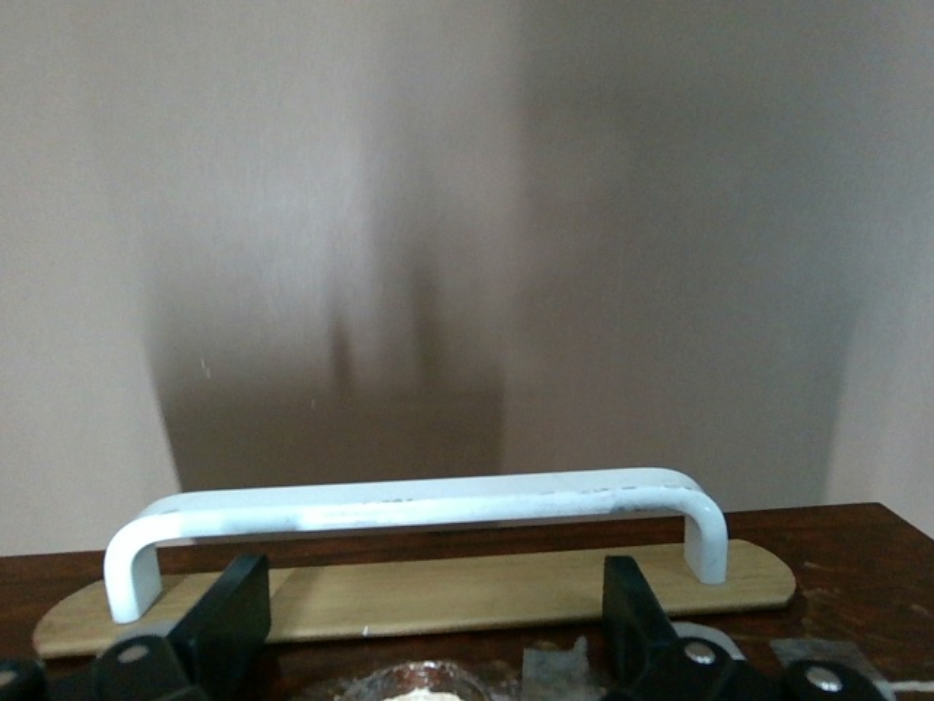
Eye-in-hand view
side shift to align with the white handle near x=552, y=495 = right 3.2 cm
